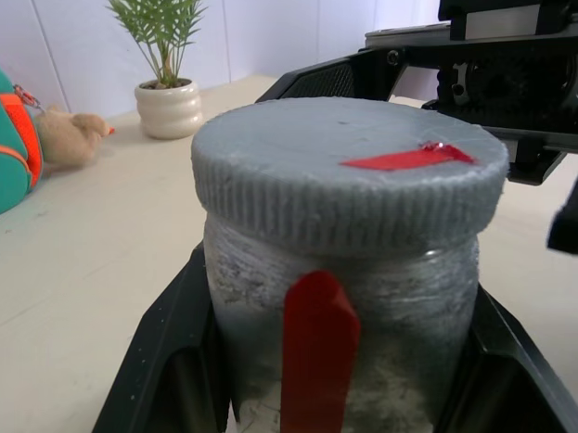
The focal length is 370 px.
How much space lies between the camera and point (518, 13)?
0.296ft

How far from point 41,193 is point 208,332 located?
1.695 feet

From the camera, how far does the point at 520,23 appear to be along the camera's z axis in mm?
91

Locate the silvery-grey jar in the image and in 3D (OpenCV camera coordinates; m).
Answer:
(383, 299), at (0.014, 0.012, 0.054)

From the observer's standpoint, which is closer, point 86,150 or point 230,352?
point 230,352

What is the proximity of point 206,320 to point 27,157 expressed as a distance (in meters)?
0.50

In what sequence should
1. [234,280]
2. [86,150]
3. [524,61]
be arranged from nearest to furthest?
[234,280]
[524,61]
[86,150]

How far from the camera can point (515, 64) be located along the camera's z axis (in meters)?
0.10

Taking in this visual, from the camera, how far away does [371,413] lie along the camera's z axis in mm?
61

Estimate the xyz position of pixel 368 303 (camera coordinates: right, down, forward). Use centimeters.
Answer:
(1.2, 1.3, 5.5)

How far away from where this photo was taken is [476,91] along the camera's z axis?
112mm

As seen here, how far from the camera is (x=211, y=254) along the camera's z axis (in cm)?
6.2

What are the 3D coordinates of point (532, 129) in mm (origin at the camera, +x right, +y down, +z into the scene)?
(71, -26, 106)

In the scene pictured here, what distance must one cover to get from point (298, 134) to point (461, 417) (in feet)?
0.19

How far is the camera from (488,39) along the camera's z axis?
0.327 feet

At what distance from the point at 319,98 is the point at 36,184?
0.54 metres

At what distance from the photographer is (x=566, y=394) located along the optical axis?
5.5cm

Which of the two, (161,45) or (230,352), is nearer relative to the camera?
(230,352)
